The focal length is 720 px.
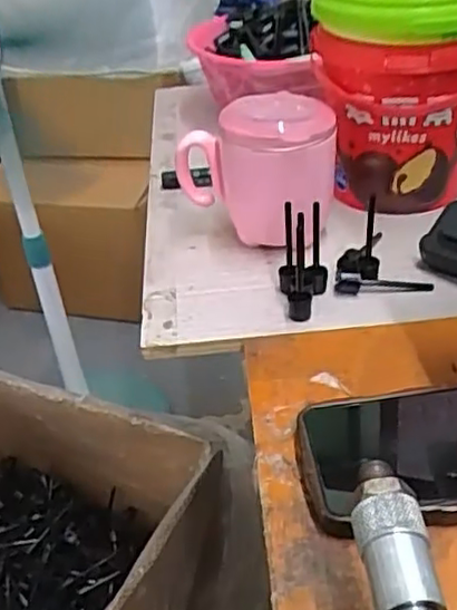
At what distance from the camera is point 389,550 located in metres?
0.225

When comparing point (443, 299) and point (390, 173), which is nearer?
point (443, 299)

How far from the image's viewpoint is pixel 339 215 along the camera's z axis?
0.550 m

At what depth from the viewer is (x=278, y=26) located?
26.47 inches

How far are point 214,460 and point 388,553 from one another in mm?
521

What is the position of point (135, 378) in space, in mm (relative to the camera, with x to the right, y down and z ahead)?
(-199, 158, 1534)

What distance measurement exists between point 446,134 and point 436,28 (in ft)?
0.260

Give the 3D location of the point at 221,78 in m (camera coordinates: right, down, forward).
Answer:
(-0.007, -0.209, 0.686)

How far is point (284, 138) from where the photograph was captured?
0.469 meters

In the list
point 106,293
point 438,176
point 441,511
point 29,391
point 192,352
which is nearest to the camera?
point 441,511

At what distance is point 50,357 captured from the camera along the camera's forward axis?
1783mm

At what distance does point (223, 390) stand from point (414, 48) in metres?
1.039

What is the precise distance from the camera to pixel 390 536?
0.748ft

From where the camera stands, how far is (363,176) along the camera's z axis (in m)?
0.556

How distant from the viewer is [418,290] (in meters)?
0.471

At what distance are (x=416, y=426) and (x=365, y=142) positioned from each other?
0.700ft

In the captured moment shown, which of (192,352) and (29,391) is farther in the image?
(29,391)

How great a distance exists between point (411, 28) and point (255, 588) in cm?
54.6

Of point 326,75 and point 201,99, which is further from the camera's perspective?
point 201,99

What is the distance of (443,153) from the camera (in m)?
0.527

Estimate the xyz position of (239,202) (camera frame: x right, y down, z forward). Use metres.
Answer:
(0.008, -0.077, 0.549)

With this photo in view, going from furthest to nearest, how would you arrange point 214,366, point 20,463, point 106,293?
point 106,293, point 214,366, point 20,463

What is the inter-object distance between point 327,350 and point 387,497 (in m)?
0.189
